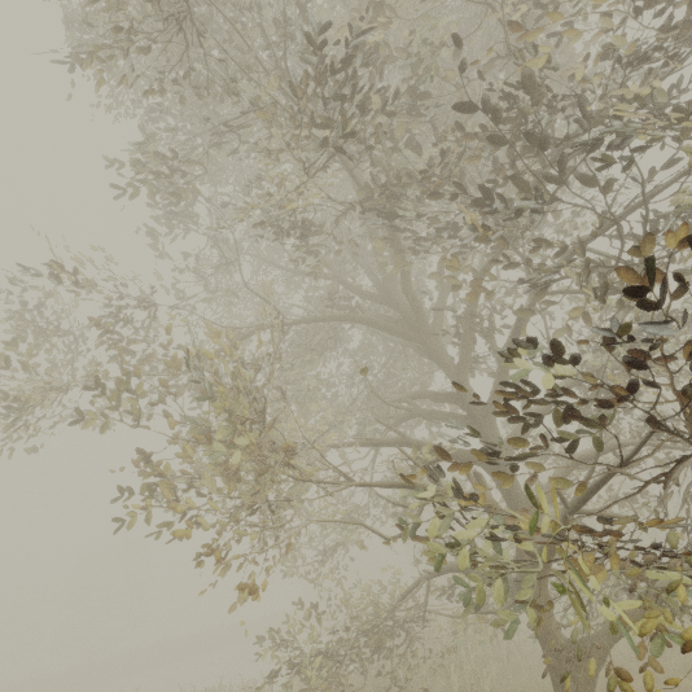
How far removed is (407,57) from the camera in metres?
5.69

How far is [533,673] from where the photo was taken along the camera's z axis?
12.8 metres

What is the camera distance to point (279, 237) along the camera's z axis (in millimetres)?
6255

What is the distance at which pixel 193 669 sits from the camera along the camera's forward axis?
105ft

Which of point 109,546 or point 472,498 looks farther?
point 109,546

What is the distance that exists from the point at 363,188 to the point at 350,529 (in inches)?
350

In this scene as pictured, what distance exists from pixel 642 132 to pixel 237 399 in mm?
4350

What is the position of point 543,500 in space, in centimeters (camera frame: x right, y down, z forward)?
(113, 89, 236)

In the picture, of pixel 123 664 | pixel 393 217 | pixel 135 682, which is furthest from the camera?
pixel 123 664

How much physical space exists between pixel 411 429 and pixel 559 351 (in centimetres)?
1168

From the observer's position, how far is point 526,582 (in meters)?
3.79

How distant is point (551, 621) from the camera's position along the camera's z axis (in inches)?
242

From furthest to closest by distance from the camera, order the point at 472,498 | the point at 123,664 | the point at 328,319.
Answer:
the point at 123,664 > the point at 328,319 > the point at 472,498

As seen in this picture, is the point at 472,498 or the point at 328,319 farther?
the point at 328,319

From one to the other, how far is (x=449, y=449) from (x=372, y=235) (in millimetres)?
4858

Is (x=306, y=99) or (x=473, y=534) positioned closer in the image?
(x=473, y=534)

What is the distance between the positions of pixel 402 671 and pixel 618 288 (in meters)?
12.0

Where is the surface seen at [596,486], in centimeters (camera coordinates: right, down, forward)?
(267, 151, 441)

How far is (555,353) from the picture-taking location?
2.69m

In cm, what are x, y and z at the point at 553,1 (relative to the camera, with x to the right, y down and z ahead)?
(246, -407, 509)
